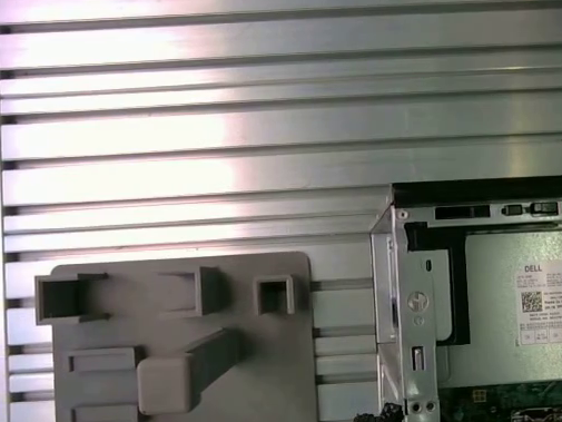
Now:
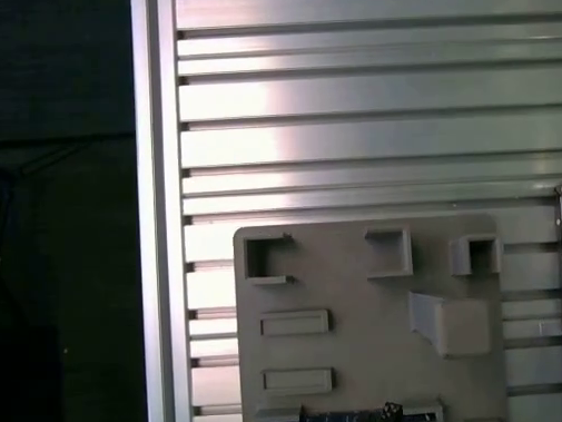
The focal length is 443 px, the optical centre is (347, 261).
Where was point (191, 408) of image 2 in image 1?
out of view
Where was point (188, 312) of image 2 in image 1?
[9, 347]
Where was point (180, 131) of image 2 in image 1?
[3, 170]
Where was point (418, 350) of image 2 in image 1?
[230, 385]
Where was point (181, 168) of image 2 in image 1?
[4, 206]
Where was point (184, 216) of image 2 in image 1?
[6, 253]
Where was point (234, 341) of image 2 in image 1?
[52, 375]
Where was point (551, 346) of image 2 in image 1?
[365, 382]
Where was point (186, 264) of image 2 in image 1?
[8, 300]
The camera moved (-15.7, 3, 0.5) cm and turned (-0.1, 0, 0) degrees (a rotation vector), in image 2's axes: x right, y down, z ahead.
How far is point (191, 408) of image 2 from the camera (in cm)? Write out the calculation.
Same point in image 1: out of view, so can't triangulate
Depth: about 36.7 cm
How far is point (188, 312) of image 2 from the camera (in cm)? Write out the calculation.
Same point in image 1: (9, 347)
Lens distortion: too large to triangulate
Depth: about 37.0 cm
